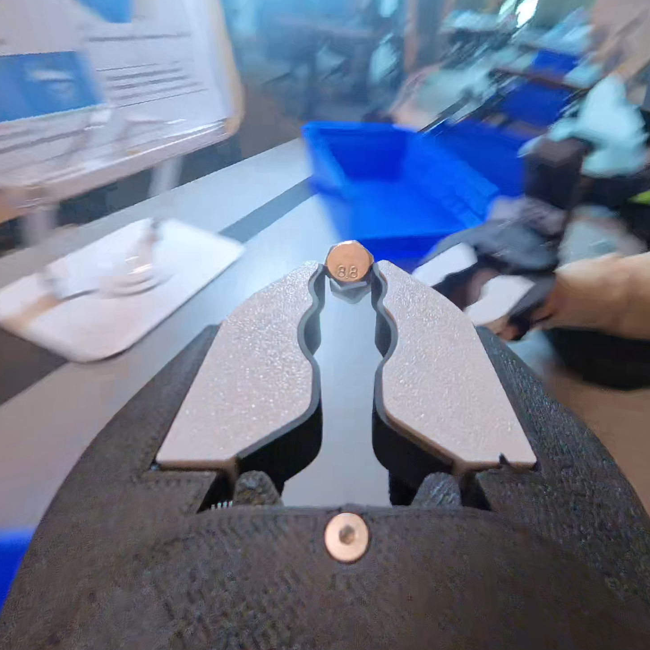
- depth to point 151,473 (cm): 6.6
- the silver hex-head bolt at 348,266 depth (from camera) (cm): 13.0
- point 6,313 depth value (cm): 38.4
